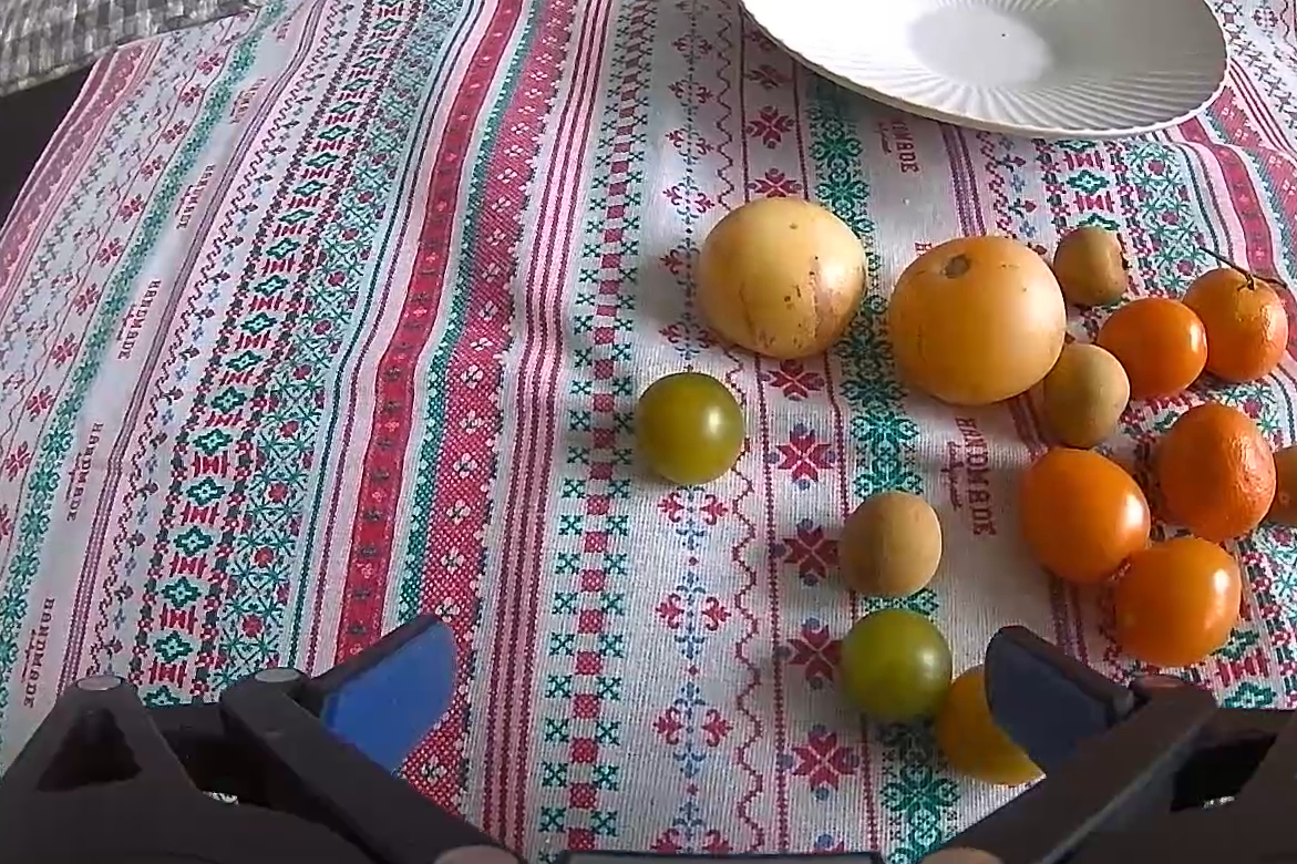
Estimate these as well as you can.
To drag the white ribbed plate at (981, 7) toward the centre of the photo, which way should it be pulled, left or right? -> left
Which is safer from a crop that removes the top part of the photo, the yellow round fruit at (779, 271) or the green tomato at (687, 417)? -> the green tomato
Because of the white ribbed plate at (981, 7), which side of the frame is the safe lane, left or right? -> left
